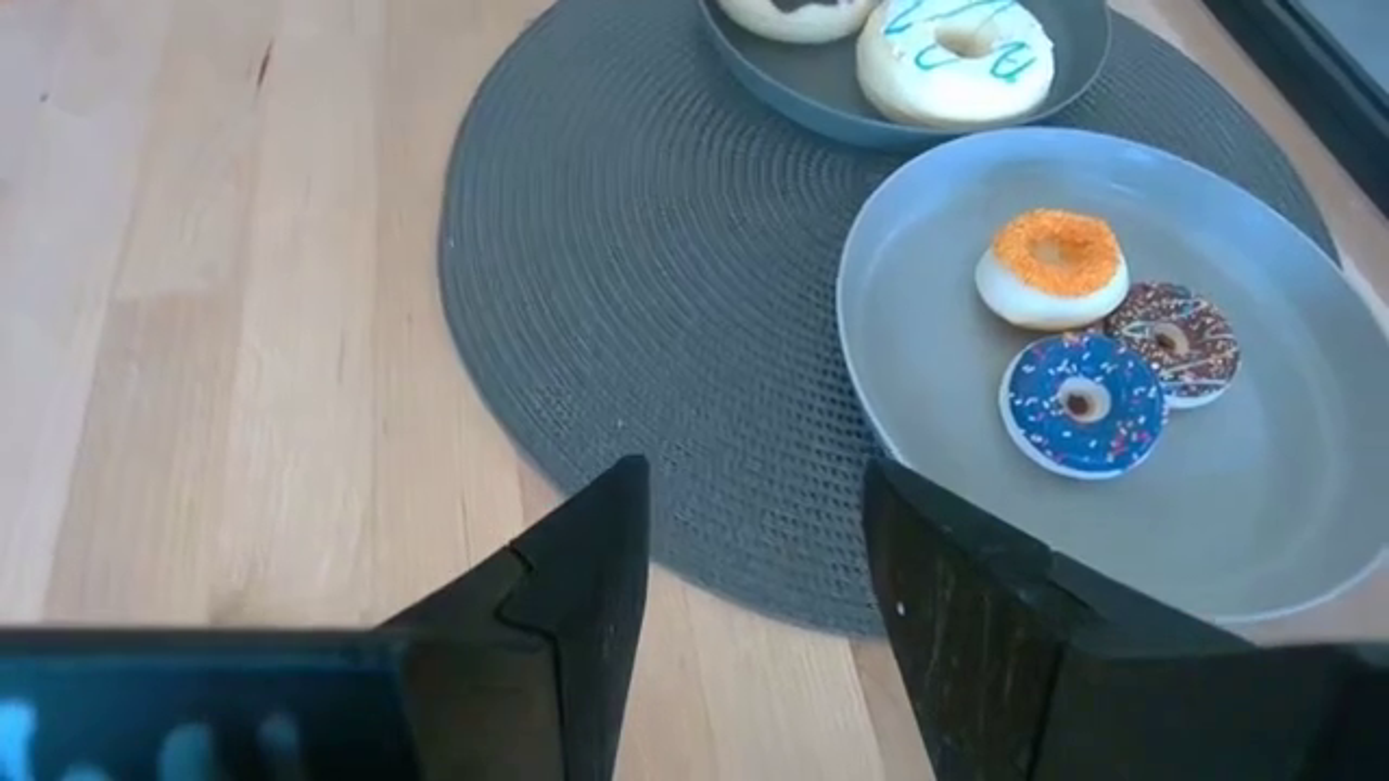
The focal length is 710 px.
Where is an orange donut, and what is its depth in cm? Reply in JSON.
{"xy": [1058, 246], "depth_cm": 24.9}
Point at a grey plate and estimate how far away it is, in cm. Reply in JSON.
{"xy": [1238, 528], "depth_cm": 22.5}
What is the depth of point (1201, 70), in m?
0.342
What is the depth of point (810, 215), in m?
0.287
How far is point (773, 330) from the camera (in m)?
0.260
